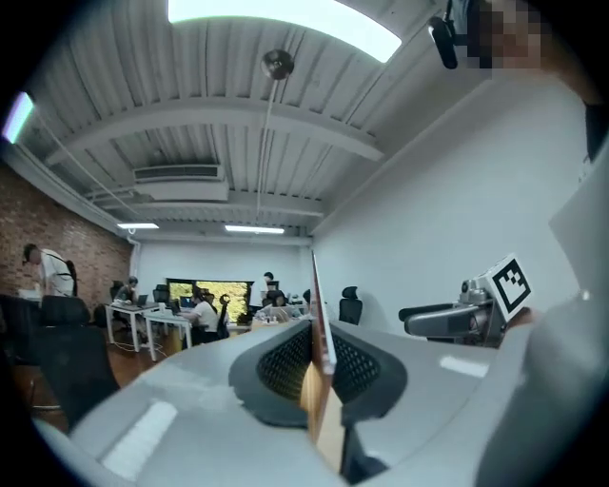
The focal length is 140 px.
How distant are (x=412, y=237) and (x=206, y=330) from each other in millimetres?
2860

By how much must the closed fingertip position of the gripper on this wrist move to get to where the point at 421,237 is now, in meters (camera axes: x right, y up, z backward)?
(1.054, 0.165, -1.053)

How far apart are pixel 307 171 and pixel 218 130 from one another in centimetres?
133.6

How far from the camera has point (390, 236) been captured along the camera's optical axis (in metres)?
1.519

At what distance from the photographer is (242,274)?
12.613ft

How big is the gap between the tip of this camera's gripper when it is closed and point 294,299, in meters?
3.422

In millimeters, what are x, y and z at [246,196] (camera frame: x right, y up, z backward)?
(-1110, 948, -2389)

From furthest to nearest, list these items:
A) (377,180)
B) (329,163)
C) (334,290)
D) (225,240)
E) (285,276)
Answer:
1. (285,276)
2. (225,240)
3. (334,290)
4. (329,163)
5. (377,180)

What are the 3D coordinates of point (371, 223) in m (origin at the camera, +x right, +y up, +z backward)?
(0.832, 0.346, -1.807)

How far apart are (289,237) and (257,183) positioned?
5.702ft

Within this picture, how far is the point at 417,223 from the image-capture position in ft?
3.931

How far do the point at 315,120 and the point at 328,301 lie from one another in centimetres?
291.8

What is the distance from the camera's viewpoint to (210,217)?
3.187 meters

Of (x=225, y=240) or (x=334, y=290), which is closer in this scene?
(x=334, y=290)

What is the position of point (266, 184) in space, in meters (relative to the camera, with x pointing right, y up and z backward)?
(-0.712, 1.109, -2.280)

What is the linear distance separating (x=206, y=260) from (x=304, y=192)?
3.257m

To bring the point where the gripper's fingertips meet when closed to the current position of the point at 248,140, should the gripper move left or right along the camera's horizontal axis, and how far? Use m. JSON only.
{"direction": "left", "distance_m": 0.725}

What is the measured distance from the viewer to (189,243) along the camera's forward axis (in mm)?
3410

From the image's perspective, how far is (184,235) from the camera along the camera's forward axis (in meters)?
2.850

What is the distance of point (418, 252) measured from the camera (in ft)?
3.909

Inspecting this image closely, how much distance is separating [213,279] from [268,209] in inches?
105.05

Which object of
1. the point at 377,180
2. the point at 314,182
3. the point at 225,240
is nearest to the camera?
the point at 377,180

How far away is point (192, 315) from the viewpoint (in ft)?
5.274

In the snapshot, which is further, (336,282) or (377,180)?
(336,282)

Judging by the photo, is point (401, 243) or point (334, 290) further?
point (334, 290)

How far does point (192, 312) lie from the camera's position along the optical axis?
1634mm

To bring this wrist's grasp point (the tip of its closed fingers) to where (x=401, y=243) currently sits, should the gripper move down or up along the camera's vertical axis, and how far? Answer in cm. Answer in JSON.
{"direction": "up", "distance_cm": 10.8}
